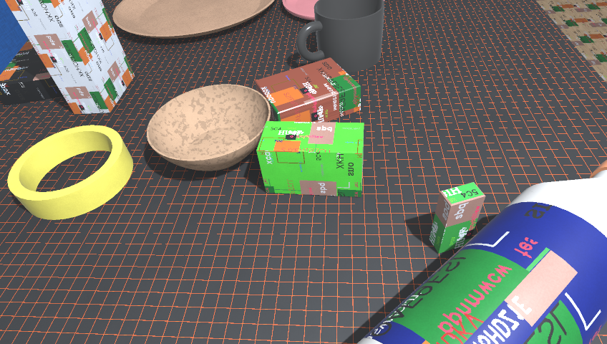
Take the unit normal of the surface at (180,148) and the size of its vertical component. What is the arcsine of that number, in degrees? Approximately 44°.
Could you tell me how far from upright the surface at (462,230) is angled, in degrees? Approximately 0°.
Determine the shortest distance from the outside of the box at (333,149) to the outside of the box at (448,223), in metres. Approximately 0.060 metres.
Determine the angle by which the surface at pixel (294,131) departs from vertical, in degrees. Approximately 90°.
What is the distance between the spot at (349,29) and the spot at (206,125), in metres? Approximately 0.175 metres.
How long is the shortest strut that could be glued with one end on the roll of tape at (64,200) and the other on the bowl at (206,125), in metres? Approximately 0.028 metres.
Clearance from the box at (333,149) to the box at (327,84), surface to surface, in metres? Approximately 0.035 metres.
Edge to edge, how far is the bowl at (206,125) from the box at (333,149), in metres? Approximately 0.005 metres.
